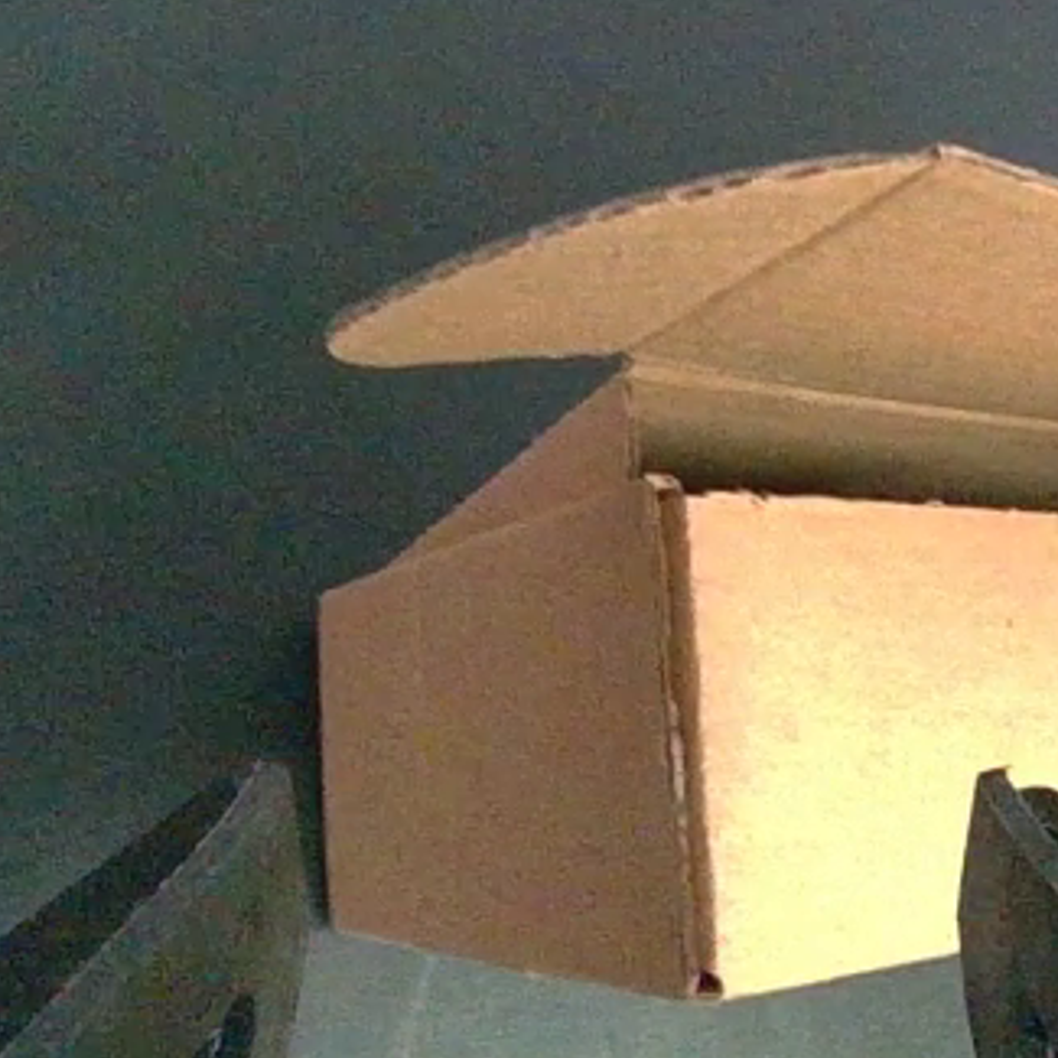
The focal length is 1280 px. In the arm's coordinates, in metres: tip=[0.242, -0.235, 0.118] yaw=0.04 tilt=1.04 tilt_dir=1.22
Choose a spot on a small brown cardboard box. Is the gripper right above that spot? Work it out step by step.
Small brown cardboard box: pixel (668, 711)
Spot straight below the gripper: (201, 946)
Offset right in the picture ≈ 0.018 m
Offset up in the picture ≈ 0.017 m
Picture right, in the arm's axes = (cos(yaw), sin(yaw)) = (cos(0.04), sin(0.04)) = (0.999, 0.040)
Picture up, in the arm's axes = (-sin(yaw), cos(yaw)) = (-0.040, 0.999)
Move = offset right × picture right + offset up × picture up = 0.018 × (0.999, 0.040) + 0.017 × (-0.040, 0.999) = (0.017, 0.018) m
Target = tip + move = (0.242, -0.235) + (0.017, 0.018) = (0.259, -0.217) m
Distance to move = √(0.017² + 0.018²) = 0.025 m
Lined up (within 0.02 m)? 0.025 ≥ 0.02, so no
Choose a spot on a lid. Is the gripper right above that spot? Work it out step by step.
Lid: pixel (942, 278)
Spot straight below the gripper: (201, 946)
Offset right in the picture ≈ 0.027 m
Offset up in the picture ≈ 0.054 m
Picture right, in the arm's axes = (cos(yaw), sin(yaw)) = (cos(0.04), sin(0.04)) = (0.999, 0.040)
Picture up, in the arm's axes = (-sin(yaw), cos(yaw)) = (-0.040, 0.999)
Move = offset right × picture right + offset up × picture up = 0.027 × (0.999, 0.040) + 0.054 × (-0.040, 0.999) = (0.025, 0.055) m
Target = tip + move = (0.242, -0.235) + (0.025, 0.055) = (0.267, -0.180) m
Distance to move = √(0.025² + 0.055²) = 0.060 m
Lined up (within 0.02 m)? 0.060 ≥ 0.02, so no
